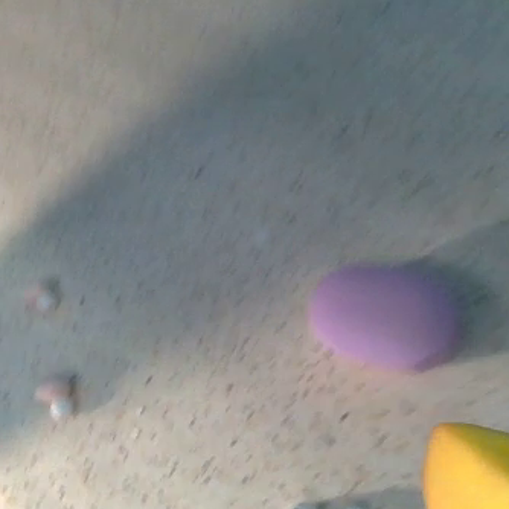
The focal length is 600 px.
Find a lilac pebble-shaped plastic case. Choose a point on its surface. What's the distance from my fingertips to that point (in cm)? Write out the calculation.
Where the fingertips would meet: at (181, 456), depth ≈ 9.3 cm
Lilac pebble-shaped plastic case: at (384, 314), depth ≈ 23.9 cm
Forward = object depth - fingertip depth = 23.9 - 9.3 = 14.6 cm
Right of the fingertips ≈ 8.4 cm
Down from the fingertips ≈ -0.3 cm
Distance = √(forward² + right² + down²) = √(14.6² + 8.4² + (-0.3)²) = 16.8 cm
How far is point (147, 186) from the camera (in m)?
0.374
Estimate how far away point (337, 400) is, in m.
0.260
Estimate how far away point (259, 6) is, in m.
0.389
